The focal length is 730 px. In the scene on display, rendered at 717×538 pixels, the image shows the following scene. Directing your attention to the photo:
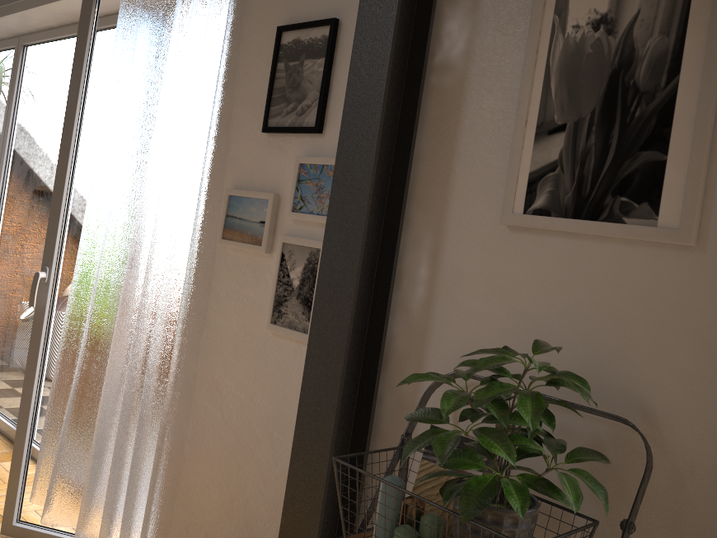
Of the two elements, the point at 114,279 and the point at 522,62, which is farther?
the point at 114,279

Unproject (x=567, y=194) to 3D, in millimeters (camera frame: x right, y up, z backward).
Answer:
(436, 157, -1526)

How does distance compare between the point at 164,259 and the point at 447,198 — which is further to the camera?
the point at 164,259

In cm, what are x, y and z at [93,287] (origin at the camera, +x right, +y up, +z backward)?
(-99, -7, -272)

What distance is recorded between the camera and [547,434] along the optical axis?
54.8 inches

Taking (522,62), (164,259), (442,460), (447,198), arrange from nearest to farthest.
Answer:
(442,460) → (522,62) → (447,198) → (164,259)

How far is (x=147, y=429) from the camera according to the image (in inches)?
97.1

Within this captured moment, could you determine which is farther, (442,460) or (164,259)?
(164,259)

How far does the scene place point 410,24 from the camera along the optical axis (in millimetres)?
1812

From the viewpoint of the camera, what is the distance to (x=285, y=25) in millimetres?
2207

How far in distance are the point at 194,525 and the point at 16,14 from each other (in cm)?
294

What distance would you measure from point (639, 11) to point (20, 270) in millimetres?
3649

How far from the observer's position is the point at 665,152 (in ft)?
4.57

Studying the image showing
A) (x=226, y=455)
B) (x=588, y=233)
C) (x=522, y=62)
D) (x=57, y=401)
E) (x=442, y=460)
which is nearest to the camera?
(x=442, y=460)

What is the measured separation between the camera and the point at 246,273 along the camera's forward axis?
2276 mm

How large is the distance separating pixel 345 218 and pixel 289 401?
626 millimetres

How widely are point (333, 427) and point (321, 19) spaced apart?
1.18 meters

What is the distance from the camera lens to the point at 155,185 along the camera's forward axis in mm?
2600

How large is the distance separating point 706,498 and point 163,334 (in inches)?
67.6

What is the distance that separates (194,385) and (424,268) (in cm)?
100

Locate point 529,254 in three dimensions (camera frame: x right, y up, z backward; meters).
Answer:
(0.37, 0.03, -1.60)

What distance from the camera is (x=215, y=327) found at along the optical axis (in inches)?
93.1

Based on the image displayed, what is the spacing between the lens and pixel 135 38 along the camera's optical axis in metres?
2.66
